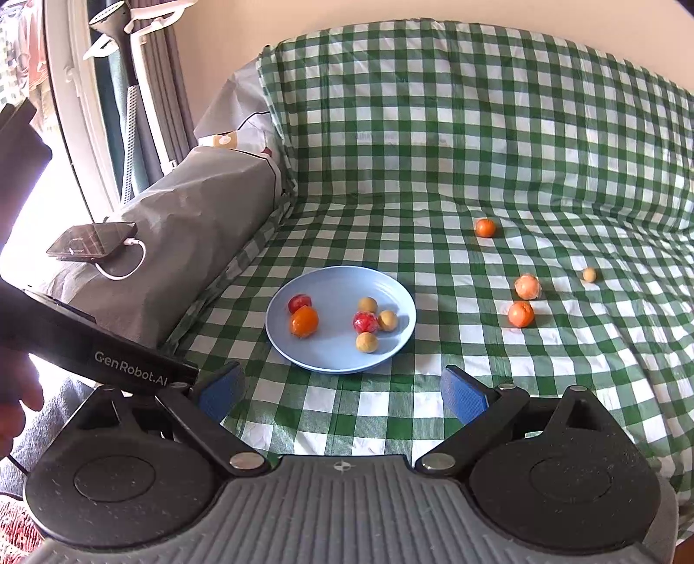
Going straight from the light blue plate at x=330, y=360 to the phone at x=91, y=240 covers 0.37 m.
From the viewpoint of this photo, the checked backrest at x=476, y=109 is 0.58 m away.
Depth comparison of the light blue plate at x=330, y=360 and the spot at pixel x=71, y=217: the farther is the spot at pixel x=71, y=217.
